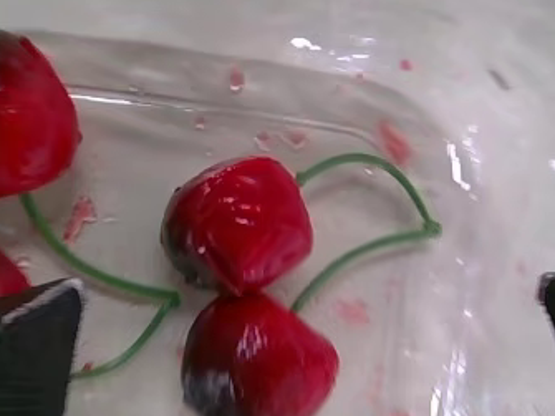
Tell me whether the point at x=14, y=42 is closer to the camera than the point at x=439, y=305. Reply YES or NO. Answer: YES
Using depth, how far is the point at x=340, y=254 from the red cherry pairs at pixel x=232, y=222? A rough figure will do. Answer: 39 mm
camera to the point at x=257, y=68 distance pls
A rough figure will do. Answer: 149 mm
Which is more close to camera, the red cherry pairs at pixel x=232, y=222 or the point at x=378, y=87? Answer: the red cherry pairs at pixel x=232, y=222
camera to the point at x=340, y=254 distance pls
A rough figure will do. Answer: 154 mm
